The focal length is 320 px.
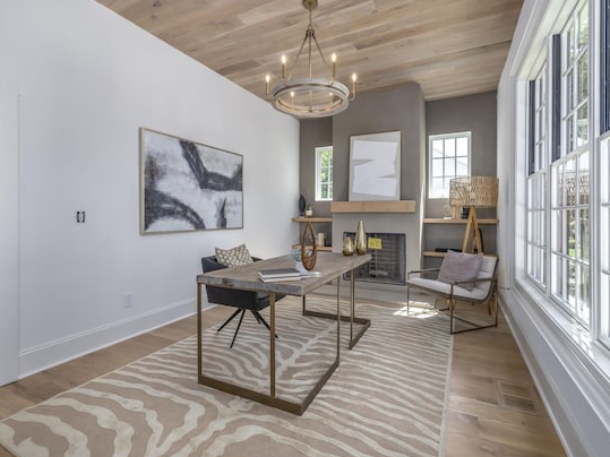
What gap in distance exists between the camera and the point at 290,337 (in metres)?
2.86

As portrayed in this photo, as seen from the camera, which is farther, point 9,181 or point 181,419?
point 9,181

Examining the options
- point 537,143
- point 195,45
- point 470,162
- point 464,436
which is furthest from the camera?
point 470,162

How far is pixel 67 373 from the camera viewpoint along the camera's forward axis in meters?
2.22

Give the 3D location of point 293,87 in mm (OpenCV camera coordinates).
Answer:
(-77, -942, 2123)

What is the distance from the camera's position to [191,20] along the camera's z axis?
2.79 meters

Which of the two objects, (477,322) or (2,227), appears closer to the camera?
(2,227)

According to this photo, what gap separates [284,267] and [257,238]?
229cm

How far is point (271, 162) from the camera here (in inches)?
191

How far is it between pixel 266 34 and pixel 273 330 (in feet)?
8.82

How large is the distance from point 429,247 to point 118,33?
445 cm

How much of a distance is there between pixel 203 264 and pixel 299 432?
68.1 inches

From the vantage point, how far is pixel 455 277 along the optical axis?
350cm

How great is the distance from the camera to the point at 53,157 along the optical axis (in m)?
2.31

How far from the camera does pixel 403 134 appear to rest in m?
4.27

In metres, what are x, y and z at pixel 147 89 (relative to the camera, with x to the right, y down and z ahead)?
(-1.48, -1.31, 2.99)

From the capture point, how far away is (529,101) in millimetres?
2812

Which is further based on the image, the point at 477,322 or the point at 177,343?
the point at 477,322

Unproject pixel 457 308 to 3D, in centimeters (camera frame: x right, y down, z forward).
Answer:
(186, 97, 388)

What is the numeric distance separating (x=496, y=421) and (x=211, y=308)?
297cm

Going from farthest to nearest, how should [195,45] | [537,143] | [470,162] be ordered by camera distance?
1. [470,162]
2. [195,45]
3. [537,143]

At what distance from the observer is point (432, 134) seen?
4727 mm

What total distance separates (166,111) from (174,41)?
682 mm
